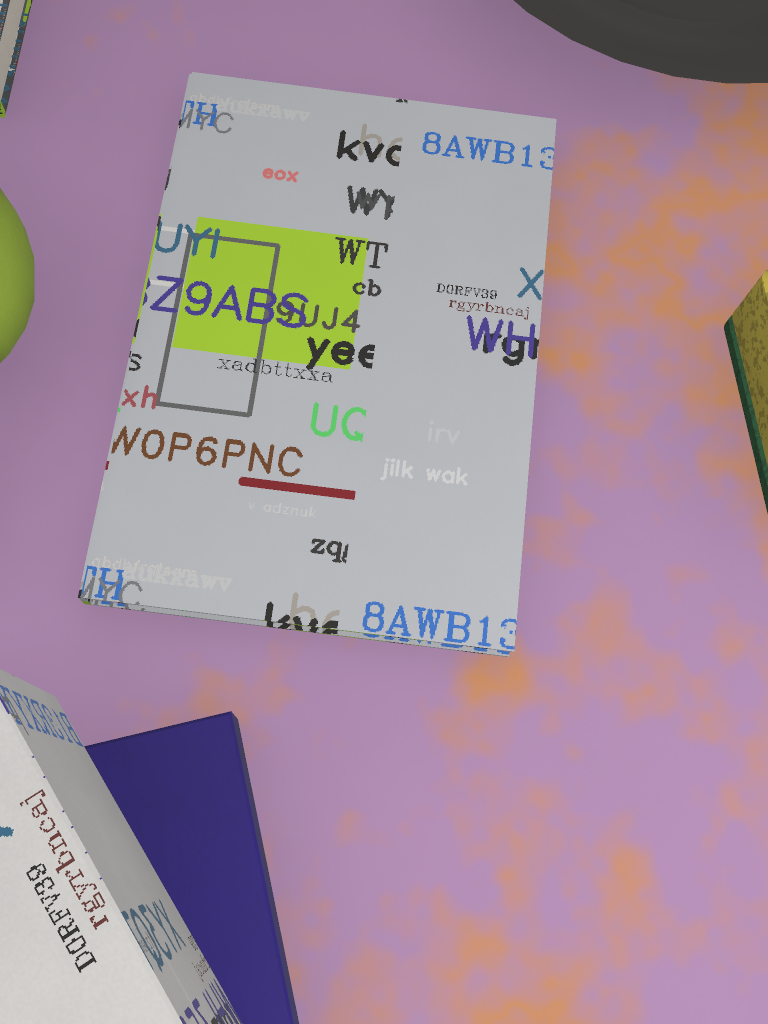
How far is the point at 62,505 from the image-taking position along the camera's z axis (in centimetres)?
29.3

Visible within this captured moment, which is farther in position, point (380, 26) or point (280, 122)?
point (380, 26)

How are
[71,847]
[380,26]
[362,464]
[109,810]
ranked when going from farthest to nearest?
1. [380,26]
2. [362,464]
3. [109,810]
4. [71,847]

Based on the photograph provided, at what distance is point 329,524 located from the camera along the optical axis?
0.285 metres

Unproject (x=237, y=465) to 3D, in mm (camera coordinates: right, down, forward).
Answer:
(-41, -13, 289)

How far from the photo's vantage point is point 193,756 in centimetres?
25.4

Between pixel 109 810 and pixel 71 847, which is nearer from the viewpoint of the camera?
pixel 71 847

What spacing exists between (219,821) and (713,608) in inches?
5.83

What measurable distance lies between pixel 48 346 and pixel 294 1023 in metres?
0.198

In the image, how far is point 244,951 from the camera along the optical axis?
0.792ft

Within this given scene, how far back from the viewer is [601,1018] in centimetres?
25.9

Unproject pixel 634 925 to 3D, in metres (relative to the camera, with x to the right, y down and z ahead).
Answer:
(0.065, 0.107, 0.266)

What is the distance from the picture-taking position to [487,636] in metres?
0.278

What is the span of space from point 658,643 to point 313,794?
0.104 metres

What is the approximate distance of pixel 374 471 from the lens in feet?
0.953

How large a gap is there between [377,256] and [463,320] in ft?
0.109

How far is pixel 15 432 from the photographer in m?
0.299
